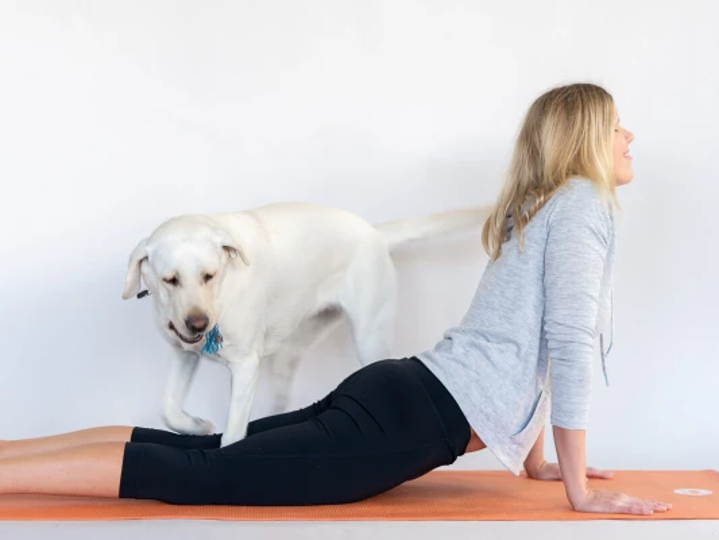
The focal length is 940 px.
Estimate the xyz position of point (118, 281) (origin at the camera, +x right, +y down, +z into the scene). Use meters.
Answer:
(-0.89, 0.04, 3.45)

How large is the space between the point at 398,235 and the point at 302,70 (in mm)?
751

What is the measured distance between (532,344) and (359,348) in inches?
34.6

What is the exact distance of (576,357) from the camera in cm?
210

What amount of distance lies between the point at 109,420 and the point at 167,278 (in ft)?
4.04

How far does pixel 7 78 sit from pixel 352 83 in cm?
125

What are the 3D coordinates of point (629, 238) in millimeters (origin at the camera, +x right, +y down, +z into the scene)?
(975, -115, 3427)

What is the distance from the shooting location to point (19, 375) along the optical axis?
137 inches

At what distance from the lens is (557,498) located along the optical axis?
2.39 metres

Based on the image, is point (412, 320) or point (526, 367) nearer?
point (526, 367)

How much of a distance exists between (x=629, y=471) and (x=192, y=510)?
4.85 feet

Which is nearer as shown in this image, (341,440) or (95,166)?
(341,440)

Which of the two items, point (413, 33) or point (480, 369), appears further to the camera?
point (413, 33)

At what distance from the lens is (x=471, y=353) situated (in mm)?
2246

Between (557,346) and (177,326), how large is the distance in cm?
98

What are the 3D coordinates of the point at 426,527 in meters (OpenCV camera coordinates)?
(0.15, 0.57, 2.08)

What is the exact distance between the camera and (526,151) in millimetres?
2406

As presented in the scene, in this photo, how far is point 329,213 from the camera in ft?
9.79

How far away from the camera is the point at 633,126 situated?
11.1ft

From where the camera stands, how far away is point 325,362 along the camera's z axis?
3.49 m

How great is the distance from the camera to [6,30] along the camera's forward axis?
3.39 m
